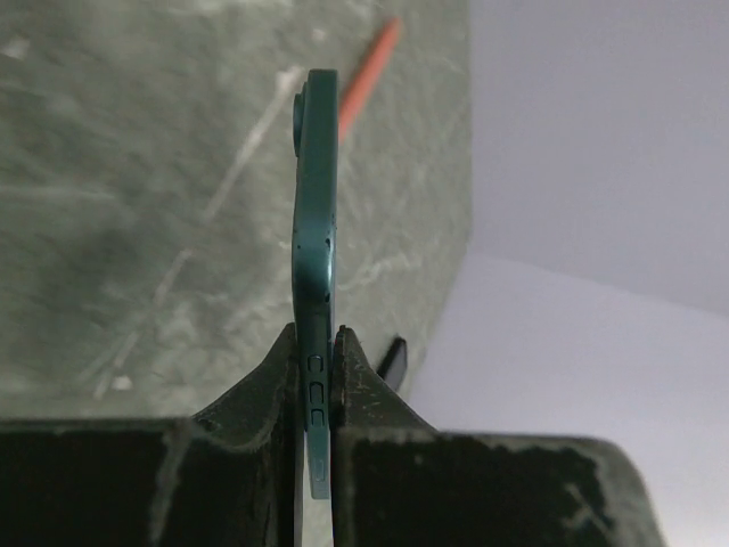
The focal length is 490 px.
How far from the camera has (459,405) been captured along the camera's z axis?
800 mm

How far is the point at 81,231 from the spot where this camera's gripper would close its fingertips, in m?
0.092

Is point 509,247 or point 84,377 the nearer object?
point 84,377

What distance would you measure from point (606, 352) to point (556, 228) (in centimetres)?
21.8

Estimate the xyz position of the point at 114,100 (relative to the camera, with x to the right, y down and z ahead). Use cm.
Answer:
(-8.4, -5.8, 16.2)

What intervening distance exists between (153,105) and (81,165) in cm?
3.6

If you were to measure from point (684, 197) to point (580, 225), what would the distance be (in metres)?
0.145

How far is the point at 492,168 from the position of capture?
0.703m

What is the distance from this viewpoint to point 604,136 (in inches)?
22.89

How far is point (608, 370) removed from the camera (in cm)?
78.5

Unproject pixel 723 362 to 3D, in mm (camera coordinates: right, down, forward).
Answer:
(546, 136, 762)

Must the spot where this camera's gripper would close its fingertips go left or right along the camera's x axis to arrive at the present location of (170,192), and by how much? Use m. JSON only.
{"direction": "left", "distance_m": 0.067}

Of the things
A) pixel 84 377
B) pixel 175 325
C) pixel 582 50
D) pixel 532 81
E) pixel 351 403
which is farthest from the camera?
pixel 532 81

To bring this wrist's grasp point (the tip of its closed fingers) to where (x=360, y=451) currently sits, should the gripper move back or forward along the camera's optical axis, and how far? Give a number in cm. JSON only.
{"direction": "back", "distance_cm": 11.5}

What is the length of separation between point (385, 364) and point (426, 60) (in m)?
0.317

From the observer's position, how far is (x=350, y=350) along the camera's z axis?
118mm

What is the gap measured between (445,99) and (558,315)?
1.580 ft

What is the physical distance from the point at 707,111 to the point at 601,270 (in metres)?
0.357

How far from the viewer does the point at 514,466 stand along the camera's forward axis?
33 millimetres

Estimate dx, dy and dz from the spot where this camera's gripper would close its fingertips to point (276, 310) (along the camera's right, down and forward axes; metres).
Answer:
(-0.043, 0.005, 0.155)

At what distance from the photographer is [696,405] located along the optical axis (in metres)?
0.742

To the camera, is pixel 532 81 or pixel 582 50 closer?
pixel 582 50

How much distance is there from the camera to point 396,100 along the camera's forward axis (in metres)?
0.388

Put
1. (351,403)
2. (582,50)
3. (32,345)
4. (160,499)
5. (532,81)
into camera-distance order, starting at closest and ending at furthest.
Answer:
(160,499), (351,403), (32,345), (582,50), (532,81)

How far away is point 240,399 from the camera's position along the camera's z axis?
3.45 inches

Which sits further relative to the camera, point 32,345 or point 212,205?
point 212,205

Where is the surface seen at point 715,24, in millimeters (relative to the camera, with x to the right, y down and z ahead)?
(301, -214, 432)
